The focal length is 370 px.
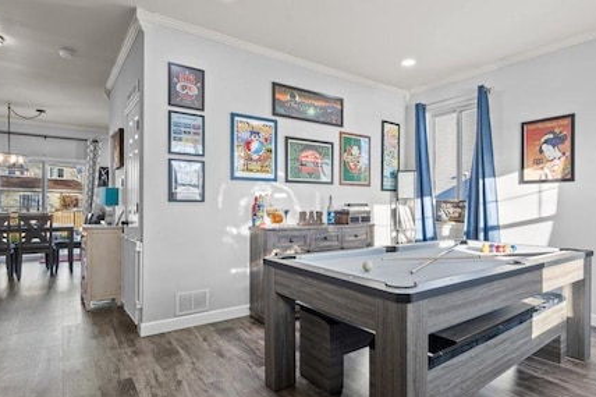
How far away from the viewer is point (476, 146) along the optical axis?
13.4 feet

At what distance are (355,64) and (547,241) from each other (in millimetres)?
2869

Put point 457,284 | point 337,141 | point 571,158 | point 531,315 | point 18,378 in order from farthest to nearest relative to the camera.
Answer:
1. point 337,141
2. point 571,158
3. point 18,378
4. point 531,315
5. point 457,284

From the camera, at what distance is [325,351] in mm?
2188

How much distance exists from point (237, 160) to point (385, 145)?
7.17 feet

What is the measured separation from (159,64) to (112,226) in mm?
1876

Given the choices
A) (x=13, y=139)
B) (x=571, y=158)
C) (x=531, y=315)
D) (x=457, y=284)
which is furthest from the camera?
(x=13, y=139)

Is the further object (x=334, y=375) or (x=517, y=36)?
(x=517, y=36)

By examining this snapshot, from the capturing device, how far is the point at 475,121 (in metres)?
4.46

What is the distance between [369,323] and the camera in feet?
5.13

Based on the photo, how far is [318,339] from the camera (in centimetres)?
224

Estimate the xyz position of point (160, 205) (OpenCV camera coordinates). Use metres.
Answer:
(-1.19, 0.07, 3.48)

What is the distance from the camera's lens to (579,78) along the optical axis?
336cm

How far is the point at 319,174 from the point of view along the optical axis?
444 cm

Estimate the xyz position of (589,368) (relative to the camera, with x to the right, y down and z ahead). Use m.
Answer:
(2.02, 1.18, 2.35)

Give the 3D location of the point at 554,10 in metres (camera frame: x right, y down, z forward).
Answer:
(2.16, -1.57, 2.95)

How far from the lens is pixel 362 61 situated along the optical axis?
4293mm

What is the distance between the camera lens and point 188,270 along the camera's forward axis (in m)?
3.60

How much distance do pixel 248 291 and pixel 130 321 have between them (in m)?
1.12

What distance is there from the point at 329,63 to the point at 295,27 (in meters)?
0.93

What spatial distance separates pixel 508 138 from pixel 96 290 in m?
4.76

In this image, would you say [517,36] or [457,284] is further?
[517,36]

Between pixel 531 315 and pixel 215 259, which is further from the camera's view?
pixel 215 259
